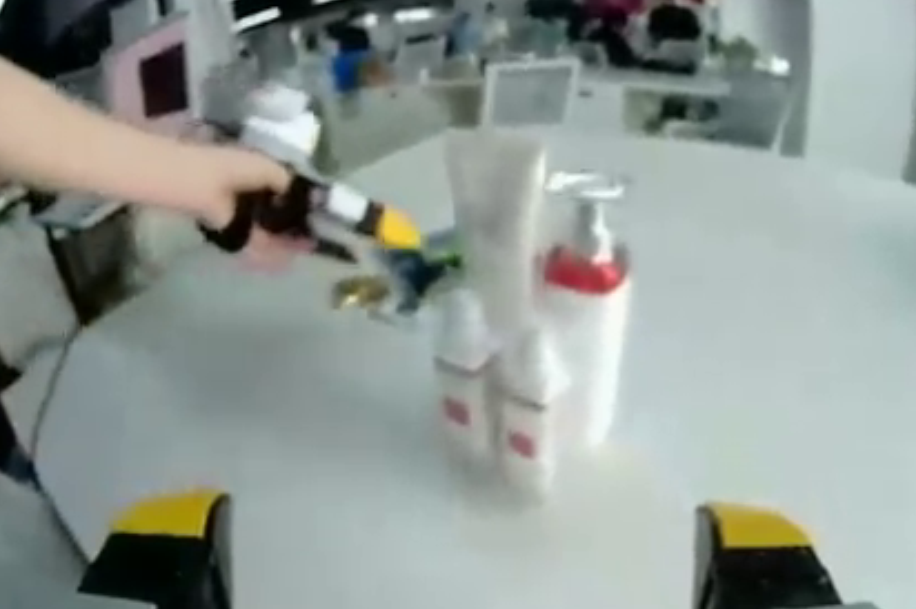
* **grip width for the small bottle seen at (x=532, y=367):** 1 in.
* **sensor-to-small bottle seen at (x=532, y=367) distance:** 8 in.
